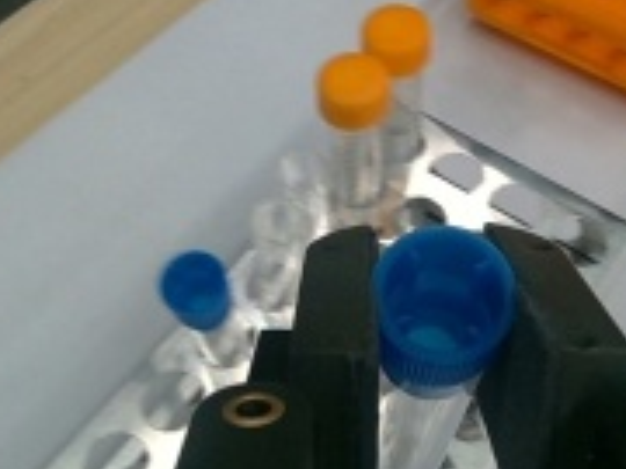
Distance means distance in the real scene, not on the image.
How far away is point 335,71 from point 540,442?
15.1cm

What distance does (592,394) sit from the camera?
0.246ft

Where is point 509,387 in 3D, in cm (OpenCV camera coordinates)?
(2.3, 1.8, 8.8)

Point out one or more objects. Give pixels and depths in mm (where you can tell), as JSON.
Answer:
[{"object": "metal rack", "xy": [526, 217]}, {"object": "blue-capped tube", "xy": [439, 321], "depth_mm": 99}]

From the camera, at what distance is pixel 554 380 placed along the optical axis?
0.246 feet

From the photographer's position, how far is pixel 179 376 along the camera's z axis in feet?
0.737

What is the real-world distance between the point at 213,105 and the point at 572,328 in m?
0.314

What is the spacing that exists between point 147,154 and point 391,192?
150mm

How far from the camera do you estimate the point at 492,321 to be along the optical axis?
0.304 feet

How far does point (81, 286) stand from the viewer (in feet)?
1.067

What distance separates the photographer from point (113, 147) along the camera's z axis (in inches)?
14.32

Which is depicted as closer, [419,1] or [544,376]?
[544,376]

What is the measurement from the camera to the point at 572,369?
7.5 centimetres

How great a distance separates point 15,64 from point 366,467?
402mm

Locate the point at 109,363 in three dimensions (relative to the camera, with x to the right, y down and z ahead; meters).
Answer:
(-0.081, 0.052, 0.306)

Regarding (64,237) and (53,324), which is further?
(64,237)

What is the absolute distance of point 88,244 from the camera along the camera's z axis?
1.102 ft

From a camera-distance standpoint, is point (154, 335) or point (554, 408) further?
point (154, 335)
